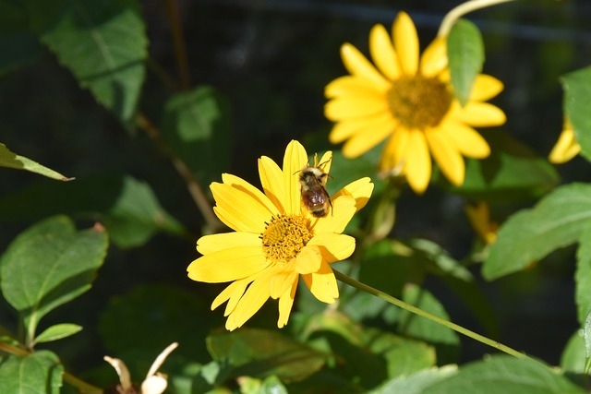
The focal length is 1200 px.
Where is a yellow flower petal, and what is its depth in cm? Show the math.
Position in the image: (227, 265)
Edge pixels: (188, 272), (264, 257)
Span in pixels = √((264 − 188)² + (272 − 257)²) = 77 px
Physical span ≈ 2.1 cm
Depth = focal length × physical span / span in pixels = 1200 × 2.1 / 77 = 32.7 cm
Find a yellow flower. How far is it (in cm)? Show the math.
Position in the image: (274, 239)
Edge pixels: (211, 304), (368, 178)
Span in pixels = √((368 − 211)² + (304 − 178)²) = 201 px
Physical span ≈ 5.4 cm
Depth = focal length × physical span / span in pixels = 1200 × 5.4 / 201 = 32.2 cm
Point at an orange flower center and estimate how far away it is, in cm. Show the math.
Position in the image: (419, 101)
Edge pixels: (387, 97), (451, 104)
Span in pixels = √((451 − 387)² + (104 − 97)²) = 64 px
Physical span ≈ 2.3 cm
Depth = focal length × physical span / span in pixels = 1200 × 2.3 / 64 = 43.1 cm
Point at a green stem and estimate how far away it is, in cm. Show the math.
Position in the image: (428, 316)
Edge pixels: (335, 275), (527, 356)
Span in pixels = √((527 − 335)² + (356 − 275)²) = 208 px
Physical span ≈ 4.9 cm
Depth = focal length × physical span / span in pixels = 1200 × 4.9 / 208 = 28.3 cm
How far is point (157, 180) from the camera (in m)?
0.571
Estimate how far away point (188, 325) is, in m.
0.463
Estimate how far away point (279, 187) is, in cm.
32.8
